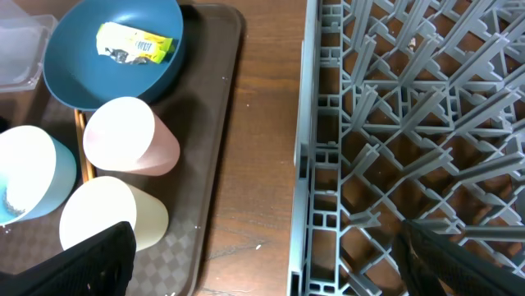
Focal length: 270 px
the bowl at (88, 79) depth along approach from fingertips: 31.7 centimeters.
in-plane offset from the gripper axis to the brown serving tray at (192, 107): 9.2 centimeters to the left and 2.8 centimeters down.
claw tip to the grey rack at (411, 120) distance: 23.8 centimeters.
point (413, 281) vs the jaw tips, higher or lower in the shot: Lower.
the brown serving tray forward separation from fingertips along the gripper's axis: 27.0 centimeters.
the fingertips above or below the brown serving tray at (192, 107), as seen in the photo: Below.
